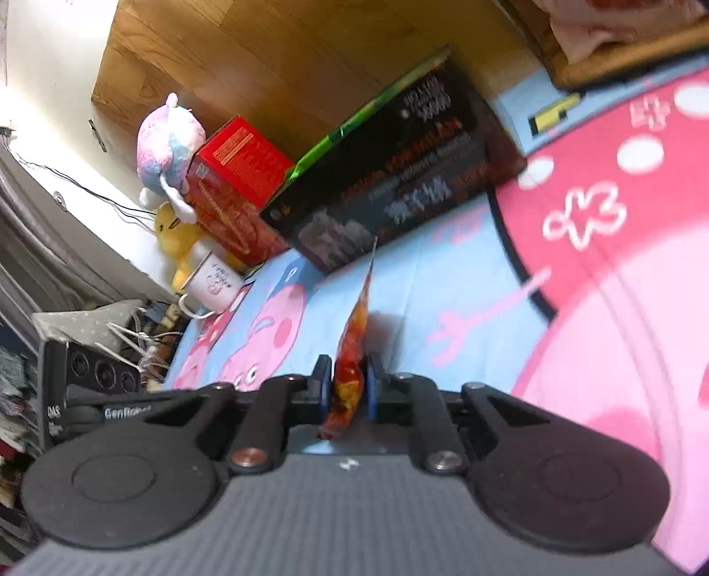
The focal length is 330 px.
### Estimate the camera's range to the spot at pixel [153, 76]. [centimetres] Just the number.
43.1

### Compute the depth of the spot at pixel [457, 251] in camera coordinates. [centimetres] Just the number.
18.3

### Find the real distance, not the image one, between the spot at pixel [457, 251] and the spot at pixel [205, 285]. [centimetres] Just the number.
46.5

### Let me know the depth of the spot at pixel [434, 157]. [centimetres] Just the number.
19.0

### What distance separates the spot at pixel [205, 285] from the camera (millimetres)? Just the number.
532

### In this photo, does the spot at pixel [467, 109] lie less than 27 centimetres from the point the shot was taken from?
Yep.

